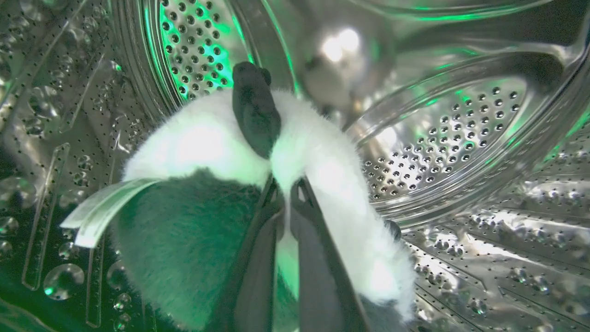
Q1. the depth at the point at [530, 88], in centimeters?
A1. The point at [530, 88] lies at roughly 24.6 centimeters from the camera.

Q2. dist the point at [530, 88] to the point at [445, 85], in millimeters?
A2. The 3D distance between the point at [530, 88] and the point at [445, 85] comes to 95 millimeters.

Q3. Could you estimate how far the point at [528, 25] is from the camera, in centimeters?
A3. Relative to the camera, the point at [528, 25] sits at a depth of 21.7 centimeters.

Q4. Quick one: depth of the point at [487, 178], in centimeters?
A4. From the viewpoint of this photo, the point at [487, 178] is 28.0 centimeters away.

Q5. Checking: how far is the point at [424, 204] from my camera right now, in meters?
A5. Measured from the camera, the point at [424, 204] is 0.315 meters away.

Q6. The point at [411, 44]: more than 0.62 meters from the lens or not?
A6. no

